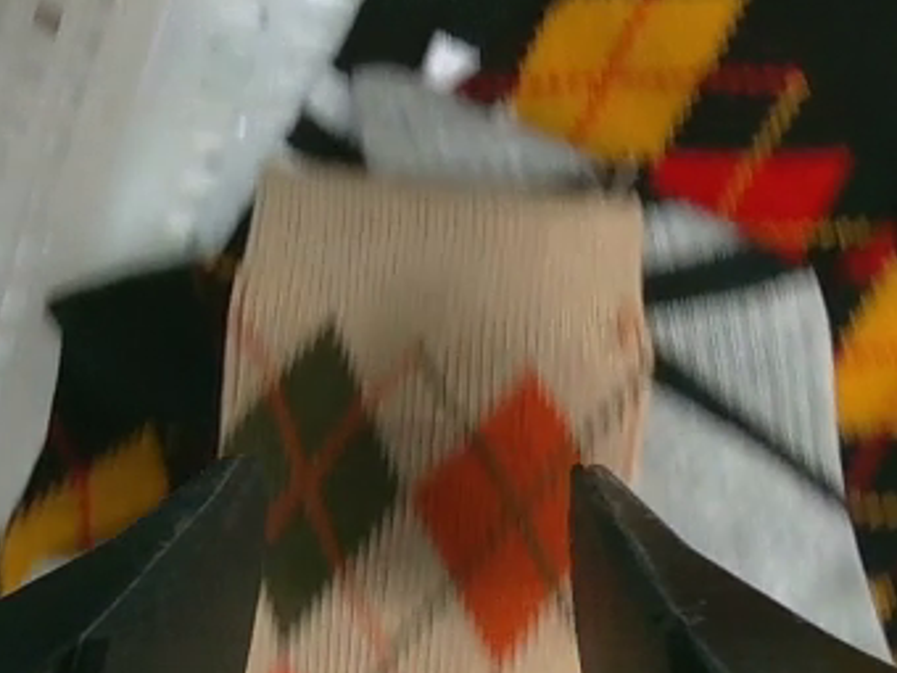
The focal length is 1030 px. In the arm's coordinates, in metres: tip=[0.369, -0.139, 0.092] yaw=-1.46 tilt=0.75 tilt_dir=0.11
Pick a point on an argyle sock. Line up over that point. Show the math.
Argyle sock: pixel (439, 344)
Going straight down, the gripper lands at: (419, 437)
Error right in the picture ≈ 0.003 m
Error up in the picture ≈ 0.017 m
Picture right, in the arm's axes = (cos(yaw), sin(yaw)) = (cos(-1.46), sin(-1.46)) = (0.111, -0.994)
Picture up, in the arm's axes = (-sin(yaw), cos(yaw)) = (0.994, 0.111)
Move = error right * picture right + error up * picture up = 0.003 * (0.111, -0.994) + 0.017 * (0.994, 0.111) = (0.017, -0.001) m
New position = tip + move = (0.369, -0.139) + (0.017, -0.001) = (0.386, -0.140) m
Length of the move = sqrt(0.017^2 + (-0.001)^2) = 0.017 m
Already lined up (within 0.02 m)? 0.017 < 0.02, so yes
